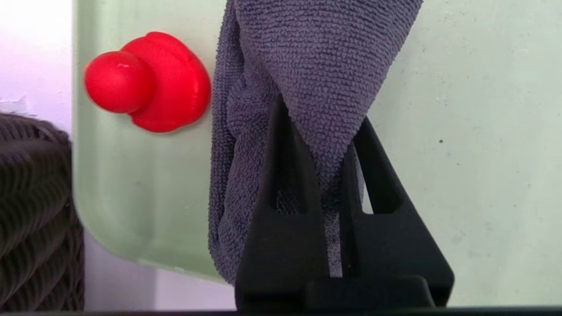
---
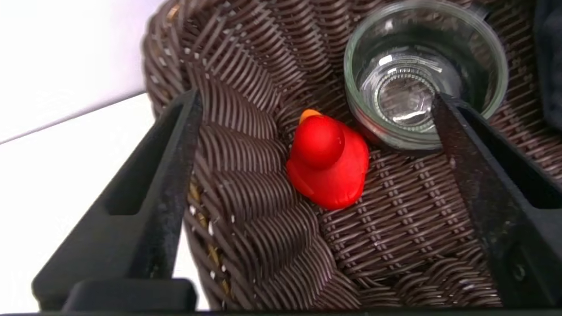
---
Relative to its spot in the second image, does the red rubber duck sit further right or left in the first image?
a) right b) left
b)

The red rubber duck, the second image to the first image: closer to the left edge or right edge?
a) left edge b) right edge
a)

